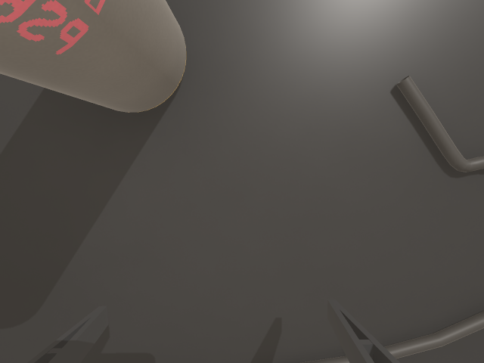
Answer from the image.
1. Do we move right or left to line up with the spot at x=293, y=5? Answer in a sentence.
That's right.
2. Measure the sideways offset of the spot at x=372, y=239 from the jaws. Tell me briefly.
Roughly 7.5 centimeters right.
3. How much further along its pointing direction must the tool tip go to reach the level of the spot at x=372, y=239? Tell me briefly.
Roughly 3.4 centimeters.
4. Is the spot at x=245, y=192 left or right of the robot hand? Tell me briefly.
My answer: right.
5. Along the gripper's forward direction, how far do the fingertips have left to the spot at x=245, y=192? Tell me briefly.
Approx. 3.6 centimeters.
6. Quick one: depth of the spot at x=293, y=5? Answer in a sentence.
It's roughly 12.4 centimeters from the lens.
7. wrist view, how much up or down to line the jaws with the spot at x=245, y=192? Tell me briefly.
Roughly 4.1 centimeters up.
